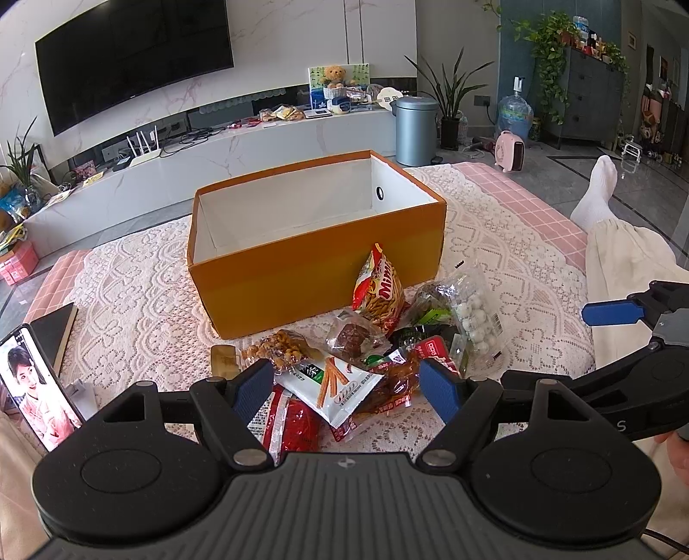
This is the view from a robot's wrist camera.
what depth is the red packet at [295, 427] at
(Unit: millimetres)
258 millimetres
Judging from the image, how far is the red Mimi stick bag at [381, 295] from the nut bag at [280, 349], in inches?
4.5 inches
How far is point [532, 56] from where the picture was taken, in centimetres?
177.6 centimetres
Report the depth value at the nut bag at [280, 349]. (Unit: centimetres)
31.2 centimetres
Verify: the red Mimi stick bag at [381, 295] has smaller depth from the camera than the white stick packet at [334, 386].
No
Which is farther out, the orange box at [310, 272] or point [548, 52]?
Point [548, 52]
